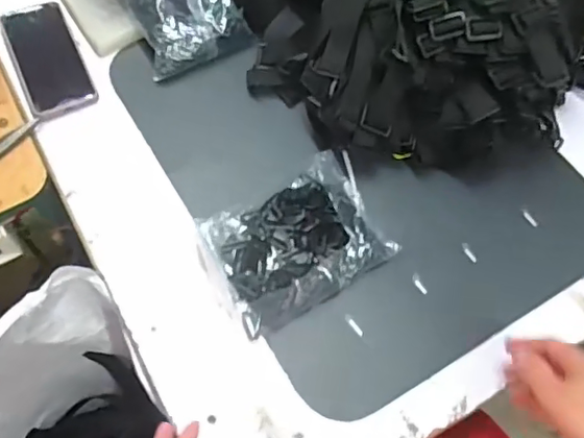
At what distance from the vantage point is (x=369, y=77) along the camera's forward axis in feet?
2.047

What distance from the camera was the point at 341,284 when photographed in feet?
1.984

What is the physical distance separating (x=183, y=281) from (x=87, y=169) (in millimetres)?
176

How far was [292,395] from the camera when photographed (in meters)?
0.565

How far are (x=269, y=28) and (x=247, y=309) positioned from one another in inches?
13.94

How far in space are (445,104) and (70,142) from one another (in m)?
0.408

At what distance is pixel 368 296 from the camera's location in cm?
60.8

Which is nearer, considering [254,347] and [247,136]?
[254,347]

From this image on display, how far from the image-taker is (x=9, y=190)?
2.120 feet

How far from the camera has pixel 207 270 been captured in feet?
1.981

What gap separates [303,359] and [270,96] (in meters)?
0.302

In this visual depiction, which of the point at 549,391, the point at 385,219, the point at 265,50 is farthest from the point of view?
the point at 265,50

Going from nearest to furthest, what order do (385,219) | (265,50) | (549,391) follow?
(549,391) → (385,219) → (265,50)

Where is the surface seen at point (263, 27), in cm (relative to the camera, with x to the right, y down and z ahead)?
(-3.5, -23.3, 74.5)

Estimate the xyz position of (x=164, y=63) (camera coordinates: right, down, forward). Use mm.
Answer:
(-147, -179, 700)

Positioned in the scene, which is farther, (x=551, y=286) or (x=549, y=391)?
(x=551, y=286)

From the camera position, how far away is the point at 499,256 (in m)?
0.630

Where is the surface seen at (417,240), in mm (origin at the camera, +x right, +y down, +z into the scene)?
(128, 22, 632)

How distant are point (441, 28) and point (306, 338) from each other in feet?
1.060

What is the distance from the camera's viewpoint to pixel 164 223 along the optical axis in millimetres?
636

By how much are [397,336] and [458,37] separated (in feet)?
0.961

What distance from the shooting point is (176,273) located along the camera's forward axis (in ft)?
1.997

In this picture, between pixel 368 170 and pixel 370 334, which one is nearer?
pixel 370 334
